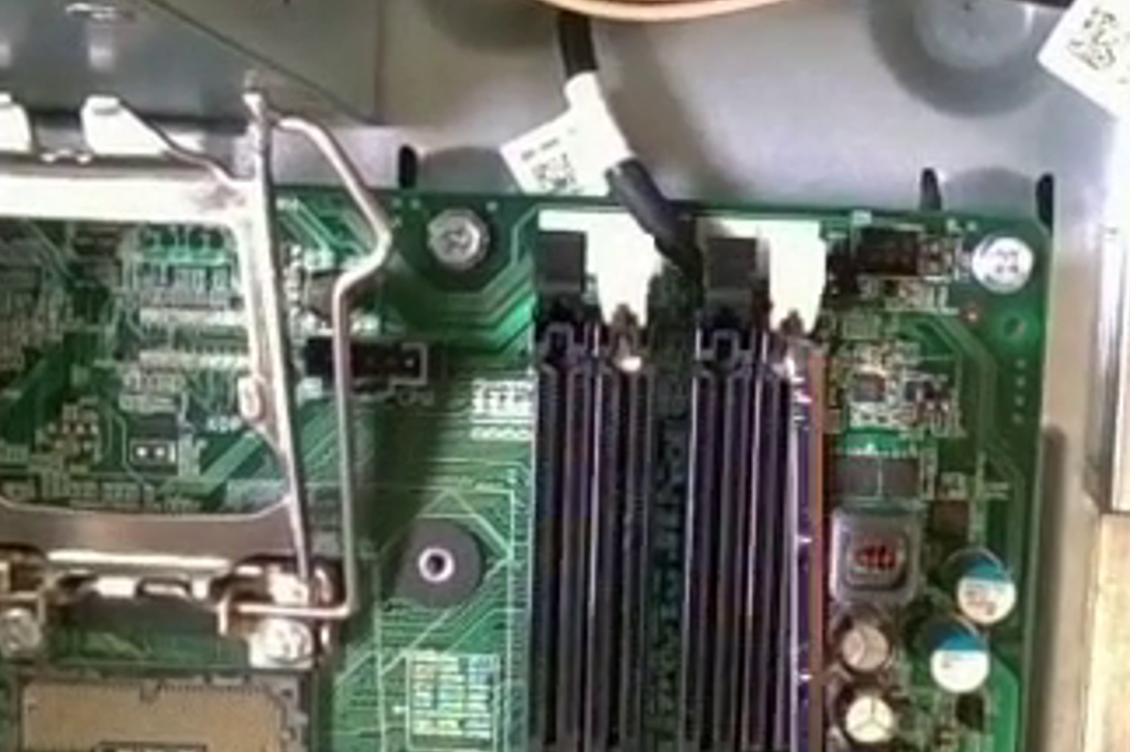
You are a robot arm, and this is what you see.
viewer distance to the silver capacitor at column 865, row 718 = 181 mm.
